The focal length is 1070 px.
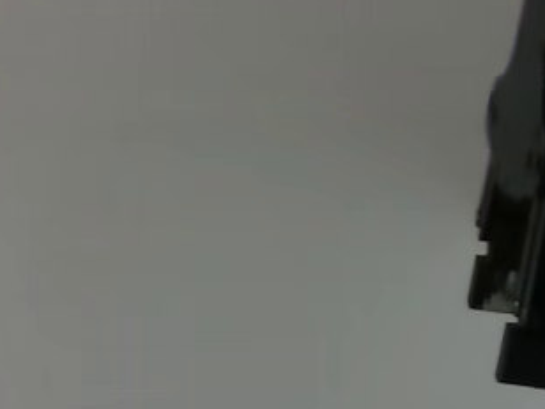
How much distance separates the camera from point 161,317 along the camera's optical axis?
62.4cm

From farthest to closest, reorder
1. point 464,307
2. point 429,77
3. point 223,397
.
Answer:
point 429,77, point 464,307, point 223,397

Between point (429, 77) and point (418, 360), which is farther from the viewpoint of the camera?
point (429, 77)

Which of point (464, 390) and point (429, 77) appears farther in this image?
point (429, 77)

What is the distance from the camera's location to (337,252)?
2.250 ft

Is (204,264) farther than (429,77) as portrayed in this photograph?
No

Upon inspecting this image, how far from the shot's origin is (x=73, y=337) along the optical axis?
603mm

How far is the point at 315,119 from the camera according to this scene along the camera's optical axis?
2.479 feet

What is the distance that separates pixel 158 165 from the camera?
2.352ft

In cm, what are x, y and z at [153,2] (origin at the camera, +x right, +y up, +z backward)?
(-8.4, 14.1, -76.7)

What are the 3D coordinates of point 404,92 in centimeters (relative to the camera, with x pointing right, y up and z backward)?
(9.1, 7.7, -77.5)

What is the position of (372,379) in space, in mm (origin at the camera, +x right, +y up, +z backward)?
(57, -100, -616)

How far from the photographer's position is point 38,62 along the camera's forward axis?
29.56 inches

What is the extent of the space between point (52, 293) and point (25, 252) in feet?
0.121

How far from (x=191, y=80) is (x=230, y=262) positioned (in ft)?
0.515

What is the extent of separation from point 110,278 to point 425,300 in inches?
7.64

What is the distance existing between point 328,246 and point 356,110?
0.397 feet

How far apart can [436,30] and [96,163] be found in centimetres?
26.4

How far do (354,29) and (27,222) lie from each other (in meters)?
0.277

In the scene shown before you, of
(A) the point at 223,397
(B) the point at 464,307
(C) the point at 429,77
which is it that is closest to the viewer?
(A) the point at 223,397

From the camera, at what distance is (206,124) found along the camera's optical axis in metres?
0.743

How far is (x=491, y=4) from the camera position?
79.6 centimetres

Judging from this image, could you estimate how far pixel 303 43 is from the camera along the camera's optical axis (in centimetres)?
77.6
